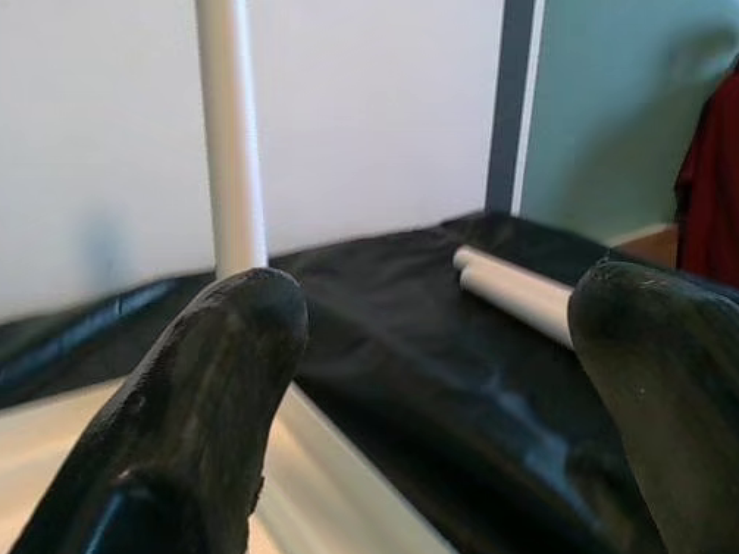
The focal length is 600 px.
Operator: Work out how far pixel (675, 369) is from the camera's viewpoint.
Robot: 71 millimetres
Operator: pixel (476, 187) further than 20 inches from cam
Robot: yes
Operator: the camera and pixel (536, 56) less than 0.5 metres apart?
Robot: no
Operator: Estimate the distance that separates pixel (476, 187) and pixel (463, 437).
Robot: 569 millimetres
